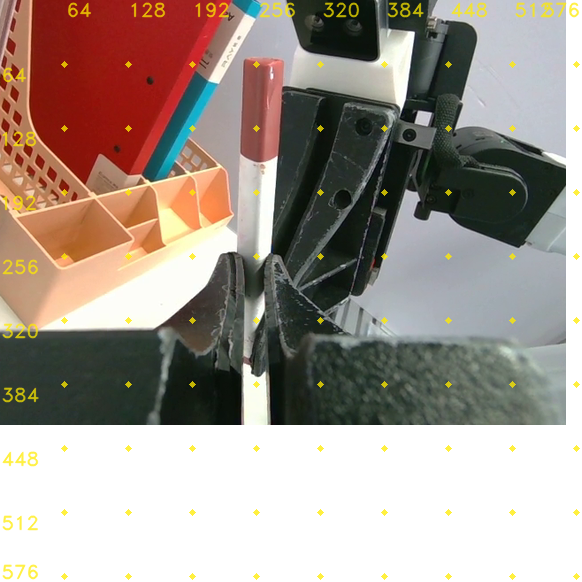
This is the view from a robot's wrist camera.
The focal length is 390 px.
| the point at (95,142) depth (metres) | 0.411 |
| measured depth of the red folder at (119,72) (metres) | 0.378 |
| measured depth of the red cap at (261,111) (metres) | 0.110 |
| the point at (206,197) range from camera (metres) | 0.561 |
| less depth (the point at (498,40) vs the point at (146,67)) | point at (146,67) |
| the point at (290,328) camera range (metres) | 0.078 |
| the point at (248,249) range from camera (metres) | 0.130 |
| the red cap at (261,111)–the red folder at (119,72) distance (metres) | 0.331 |
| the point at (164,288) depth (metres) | 0.458 |
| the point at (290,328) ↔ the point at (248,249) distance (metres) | 0.055 |
